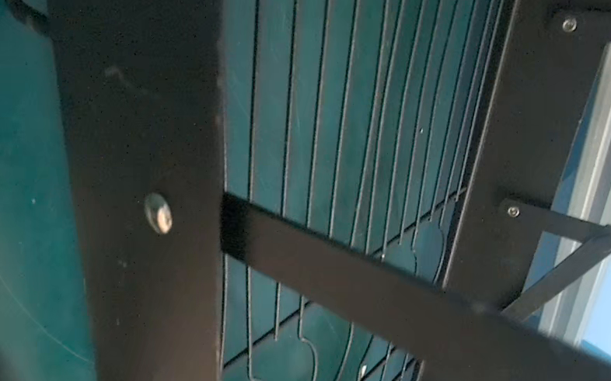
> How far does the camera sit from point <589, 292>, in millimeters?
About 479 millimeters
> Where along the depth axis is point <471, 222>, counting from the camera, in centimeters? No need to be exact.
About 39 centimeters
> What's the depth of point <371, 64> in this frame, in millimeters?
About 266 millimeters
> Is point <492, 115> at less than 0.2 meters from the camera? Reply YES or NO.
NO
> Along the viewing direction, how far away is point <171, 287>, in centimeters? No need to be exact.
About 11 centimeters
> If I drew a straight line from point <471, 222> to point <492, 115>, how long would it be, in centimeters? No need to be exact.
About 7 centimeters
